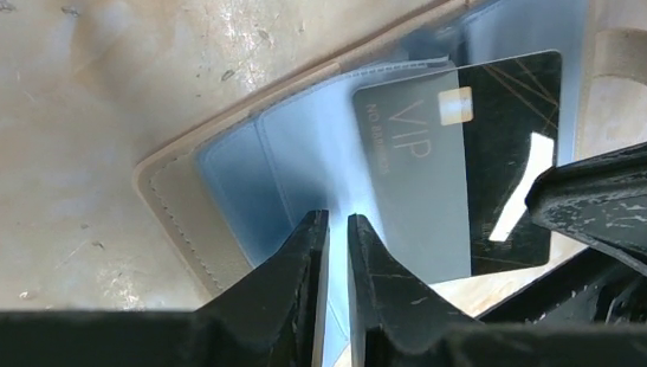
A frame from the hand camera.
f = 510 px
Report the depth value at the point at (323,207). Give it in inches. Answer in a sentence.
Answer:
It's 6 in away.
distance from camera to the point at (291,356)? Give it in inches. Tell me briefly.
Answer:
3 in from the camera.
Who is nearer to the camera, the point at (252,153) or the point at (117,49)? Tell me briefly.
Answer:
Looks like the point at (117,49).
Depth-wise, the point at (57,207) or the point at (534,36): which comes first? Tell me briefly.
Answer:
Going with the point at (57,207).
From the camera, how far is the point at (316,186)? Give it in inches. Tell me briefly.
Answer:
Somewhere near 6 in.
